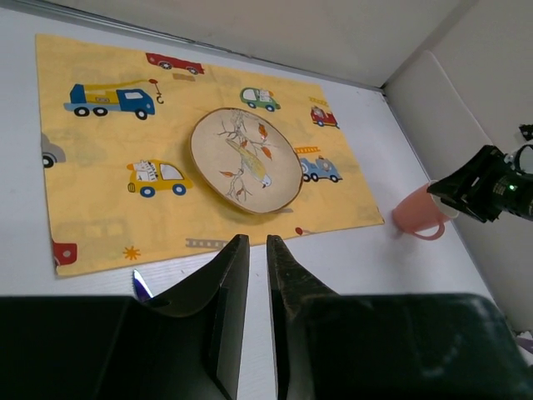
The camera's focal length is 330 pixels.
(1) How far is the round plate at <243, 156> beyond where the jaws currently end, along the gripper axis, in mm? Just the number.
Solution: 320
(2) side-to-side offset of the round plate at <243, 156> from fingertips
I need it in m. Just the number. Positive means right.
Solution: -0.035
